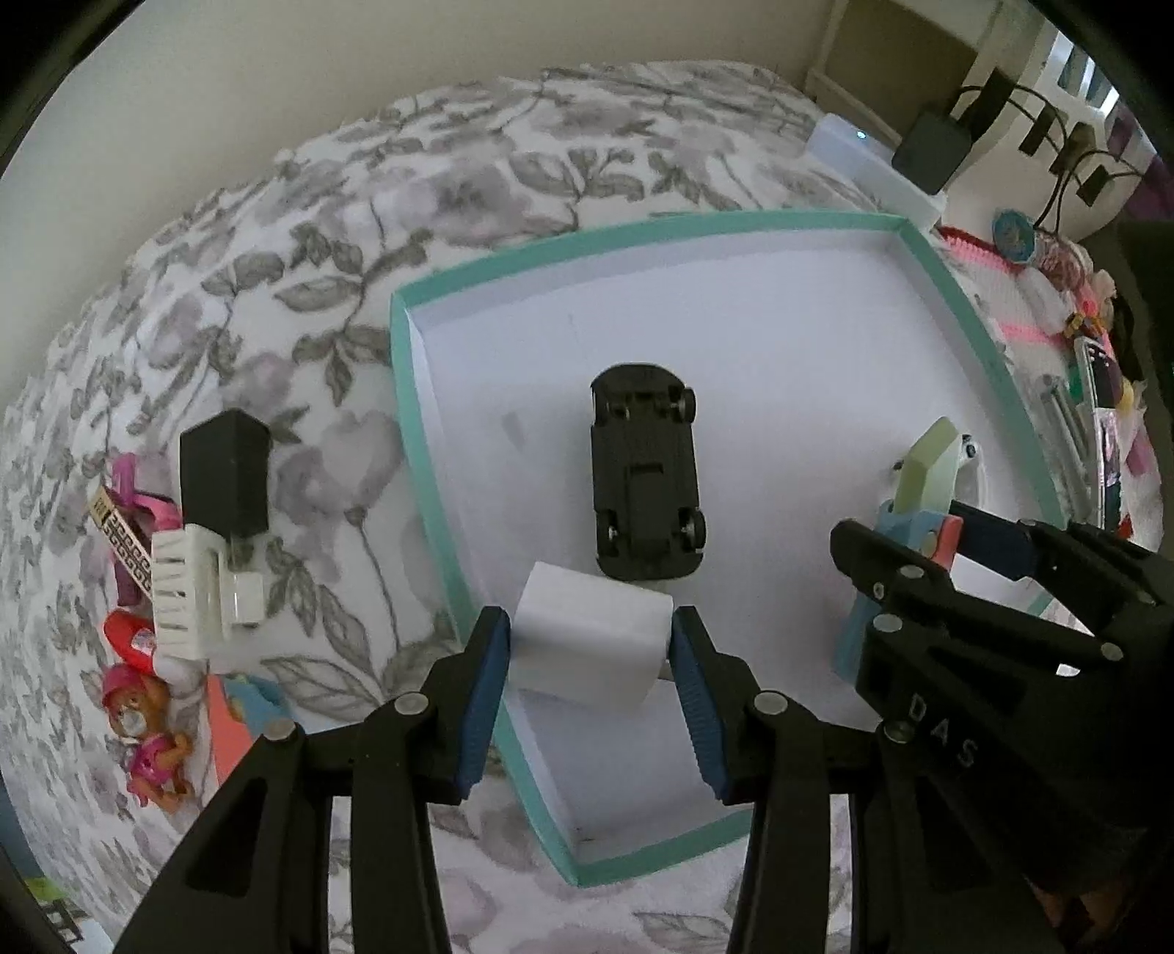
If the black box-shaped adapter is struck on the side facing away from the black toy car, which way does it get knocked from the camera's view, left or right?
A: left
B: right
B
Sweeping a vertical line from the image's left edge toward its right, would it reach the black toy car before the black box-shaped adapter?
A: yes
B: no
B
